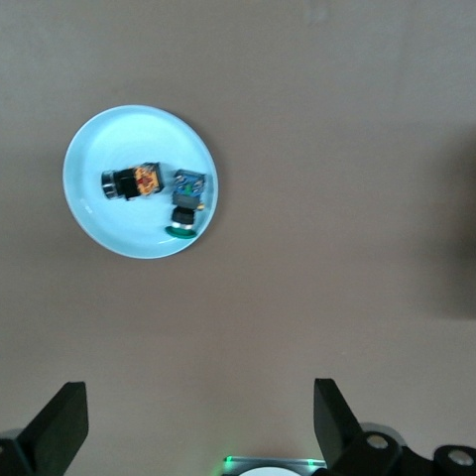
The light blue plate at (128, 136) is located 36.0 cm from the end effector's fingertips.
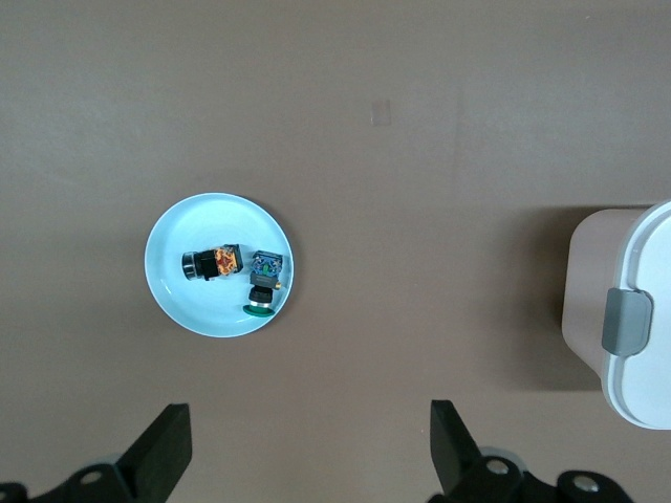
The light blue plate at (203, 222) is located 39.6 cm from the end effector's fingertips.
